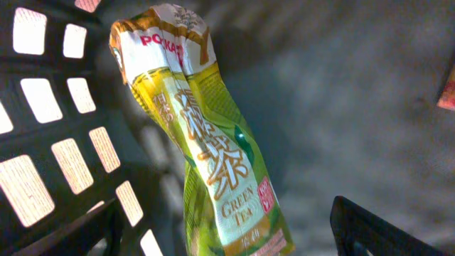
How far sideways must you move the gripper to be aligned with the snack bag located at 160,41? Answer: From here, 2.5cm to the left.
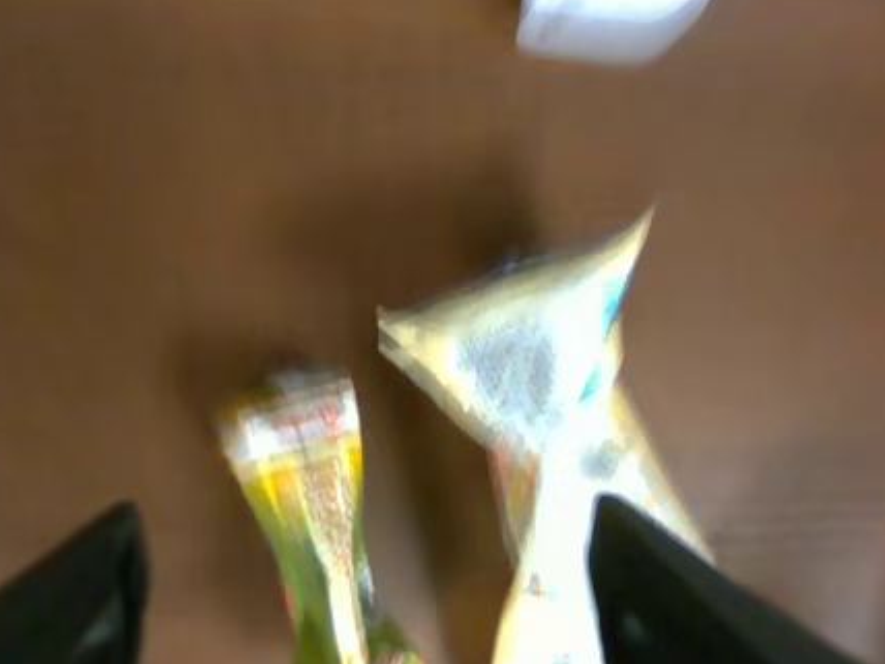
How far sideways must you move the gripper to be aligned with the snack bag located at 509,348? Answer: From here, 5.9cm to the right.
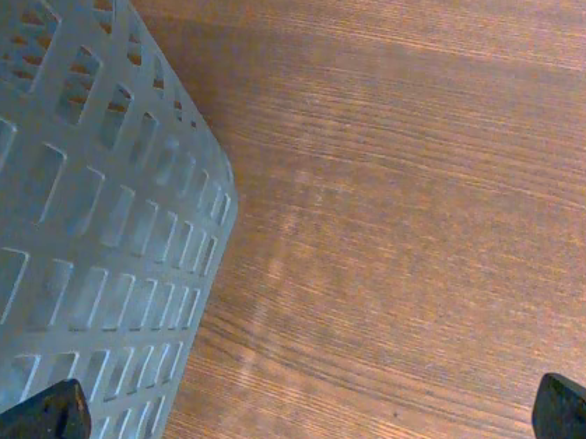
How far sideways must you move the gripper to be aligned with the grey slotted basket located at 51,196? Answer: From here, 9.2cm to the left.
